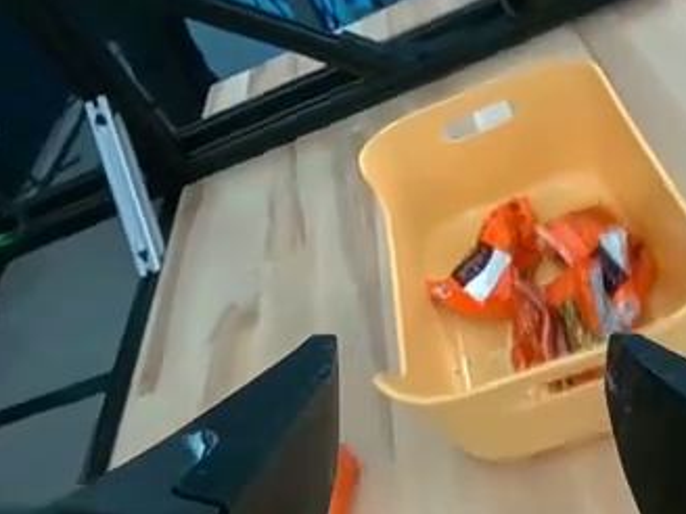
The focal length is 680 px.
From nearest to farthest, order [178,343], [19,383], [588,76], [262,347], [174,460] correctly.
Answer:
1. [174,460]
2. [588,76]
3. [262,347]
4. [178,343]
5. [19,383]

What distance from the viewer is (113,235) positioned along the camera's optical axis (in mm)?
652

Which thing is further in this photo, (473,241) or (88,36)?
(88,36)

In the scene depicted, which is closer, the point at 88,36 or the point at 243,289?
the point at 243,289

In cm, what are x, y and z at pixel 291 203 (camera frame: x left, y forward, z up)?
(3.8, 54.5, 4.2)

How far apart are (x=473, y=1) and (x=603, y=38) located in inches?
5.73

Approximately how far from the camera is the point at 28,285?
2.602 m

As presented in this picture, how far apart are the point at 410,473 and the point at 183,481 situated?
283mm

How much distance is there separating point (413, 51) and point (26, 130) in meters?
3.002

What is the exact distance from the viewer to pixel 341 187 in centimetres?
53.0

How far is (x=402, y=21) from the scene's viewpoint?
666 millimetres

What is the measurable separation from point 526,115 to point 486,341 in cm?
13.6

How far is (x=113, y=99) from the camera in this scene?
591 millimetres

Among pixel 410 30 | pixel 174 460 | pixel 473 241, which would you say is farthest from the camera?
pixel 410 30

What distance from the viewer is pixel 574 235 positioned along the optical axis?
0.343 metres

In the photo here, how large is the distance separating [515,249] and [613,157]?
0.073 meters

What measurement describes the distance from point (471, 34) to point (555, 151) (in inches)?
7.91

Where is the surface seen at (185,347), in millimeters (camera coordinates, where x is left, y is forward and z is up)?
(106, 482, -62)

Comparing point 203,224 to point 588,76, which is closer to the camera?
point 588,76

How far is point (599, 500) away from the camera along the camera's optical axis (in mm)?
276

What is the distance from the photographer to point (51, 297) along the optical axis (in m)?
2.457

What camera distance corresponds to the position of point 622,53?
481 millimetres

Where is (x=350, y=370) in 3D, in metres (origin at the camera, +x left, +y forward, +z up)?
(-0.005, 0.394, -0.065)
